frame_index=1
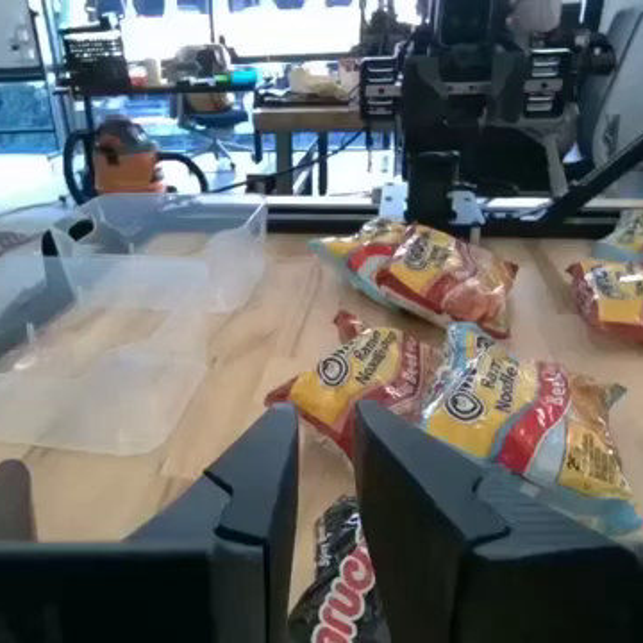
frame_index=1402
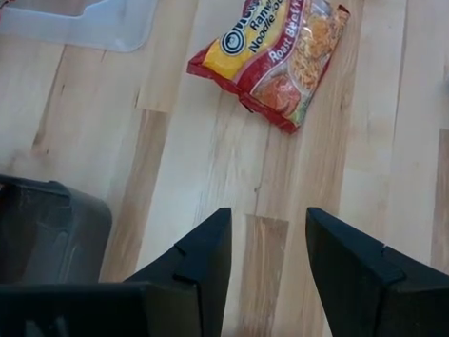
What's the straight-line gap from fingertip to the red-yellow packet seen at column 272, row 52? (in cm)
20.4 cm
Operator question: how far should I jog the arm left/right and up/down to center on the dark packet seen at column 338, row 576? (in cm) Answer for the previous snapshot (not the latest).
right: 1.6 cm, down: 10.4 cm
